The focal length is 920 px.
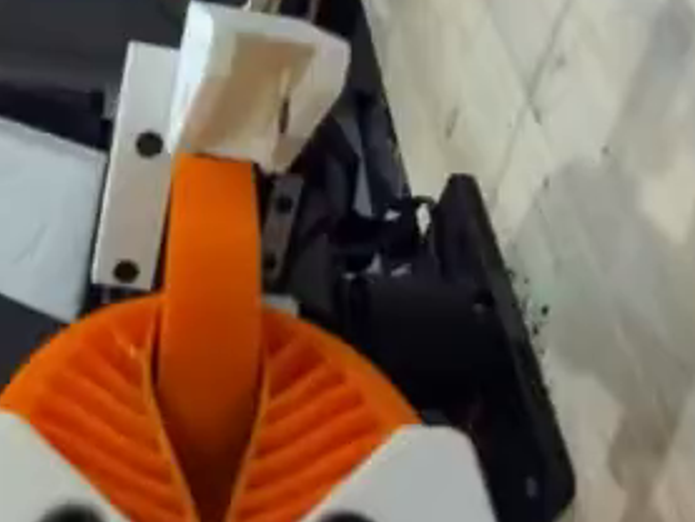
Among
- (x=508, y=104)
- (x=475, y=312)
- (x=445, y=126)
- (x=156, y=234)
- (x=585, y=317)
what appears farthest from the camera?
(x=445, y=126)

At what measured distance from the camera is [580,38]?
0.420m

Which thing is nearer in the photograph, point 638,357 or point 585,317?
point 638,357

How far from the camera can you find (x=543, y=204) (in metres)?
0.431

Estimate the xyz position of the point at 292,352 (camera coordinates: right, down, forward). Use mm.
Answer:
(-10, 17, 171)

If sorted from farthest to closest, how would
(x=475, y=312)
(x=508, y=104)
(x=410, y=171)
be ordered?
(x=410, y=171) → (x=508, y=104) → (x=475, y=312)

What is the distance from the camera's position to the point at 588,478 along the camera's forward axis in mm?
368

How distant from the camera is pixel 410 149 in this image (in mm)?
621

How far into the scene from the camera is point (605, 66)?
0.398 metres

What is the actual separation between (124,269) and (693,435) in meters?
0.187

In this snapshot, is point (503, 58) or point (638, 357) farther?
point (503, 58)

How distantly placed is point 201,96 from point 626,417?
0.210 metres

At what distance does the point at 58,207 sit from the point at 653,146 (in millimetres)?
214

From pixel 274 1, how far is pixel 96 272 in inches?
66.00

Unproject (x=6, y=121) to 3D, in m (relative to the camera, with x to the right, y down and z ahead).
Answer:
(-0.121, -0.050, 0.313)

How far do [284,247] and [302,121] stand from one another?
7.1 cm

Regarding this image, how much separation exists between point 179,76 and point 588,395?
0.214 m

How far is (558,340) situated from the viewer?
0.403 metres

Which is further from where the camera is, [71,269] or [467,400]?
[467,400]

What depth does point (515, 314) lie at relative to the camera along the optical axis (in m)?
0.434

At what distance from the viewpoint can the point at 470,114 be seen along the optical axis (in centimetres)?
52.7

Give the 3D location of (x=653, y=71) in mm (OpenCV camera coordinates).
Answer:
(110, -69, 364)

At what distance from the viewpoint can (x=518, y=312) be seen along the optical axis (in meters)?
0.436
